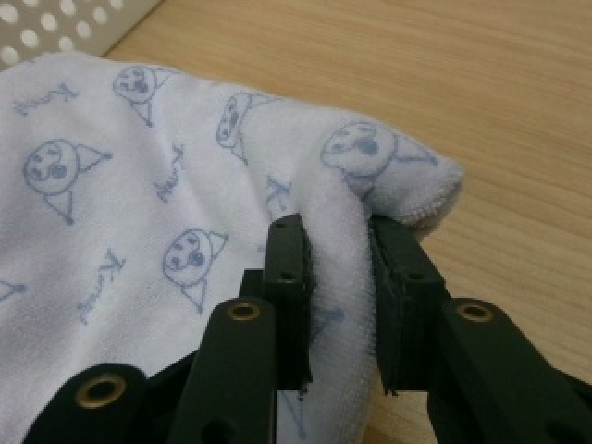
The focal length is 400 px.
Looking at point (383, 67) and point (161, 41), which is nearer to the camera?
point (383, 67)

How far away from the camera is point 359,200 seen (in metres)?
0.092

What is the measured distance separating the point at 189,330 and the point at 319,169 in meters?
0.055

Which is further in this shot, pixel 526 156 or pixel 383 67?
pixel 383 67

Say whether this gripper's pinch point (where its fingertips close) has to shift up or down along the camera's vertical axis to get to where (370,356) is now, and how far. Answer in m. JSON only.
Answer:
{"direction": "down", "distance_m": 0.021}

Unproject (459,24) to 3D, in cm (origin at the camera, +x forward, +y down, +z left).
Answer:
(22.0, -10.9, -9.1)

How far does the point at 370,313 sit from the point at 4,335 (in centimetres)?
10.1

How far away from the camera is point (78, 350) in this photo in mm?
112

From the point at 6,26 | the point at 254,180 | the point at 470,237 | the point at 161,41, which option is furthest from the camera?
the point at 161,41

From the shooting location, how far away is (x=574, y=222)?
0.511 feet

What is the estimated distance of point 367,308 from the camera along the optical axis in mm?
83

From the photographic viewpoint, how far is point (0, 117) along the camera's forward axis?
0.137m

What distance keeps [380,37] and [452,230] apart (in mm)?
126

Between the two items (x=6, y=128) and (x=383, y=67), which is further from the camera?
(x=383, y=67)

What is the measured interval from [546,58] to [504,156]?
0.066m

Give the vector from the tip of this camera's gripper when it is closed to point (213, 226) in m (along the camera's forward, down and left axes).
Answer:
(0.008, -0.005, 0.034)

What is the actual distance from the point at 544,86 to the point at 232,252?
17.4 cm

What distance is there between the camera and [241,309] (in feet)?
0.230

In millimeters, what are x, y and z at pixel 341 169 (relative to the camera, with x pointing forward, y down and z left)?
(91, -12, -10)

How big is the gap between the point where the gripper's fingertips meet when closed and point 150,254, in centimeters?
5.4

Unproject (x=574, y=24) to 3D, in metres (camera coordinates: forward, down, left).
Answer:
(0.205, -0.102, -0.144)

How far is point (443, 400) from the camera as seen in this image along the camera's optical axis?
7.0cm

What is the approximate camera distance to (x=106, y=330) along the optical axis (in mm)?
112

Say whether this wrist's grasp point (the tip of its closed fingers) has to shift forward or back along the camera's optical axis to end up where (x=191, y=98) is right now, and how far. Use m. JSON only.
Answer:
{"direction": "forward", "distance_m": 0.040}

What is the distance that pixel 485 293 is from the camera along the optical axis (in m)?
0.149

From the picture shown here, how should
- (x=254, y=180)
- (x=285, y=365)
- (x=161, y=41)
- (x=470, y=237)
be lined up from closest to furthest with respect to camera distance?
1. (x=285, y=365)
2. (x=254, y=180)
3. (x=470, y=237)
4. (x=161, y=41)

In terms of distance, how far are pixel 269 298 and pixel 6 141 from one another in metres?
0.113
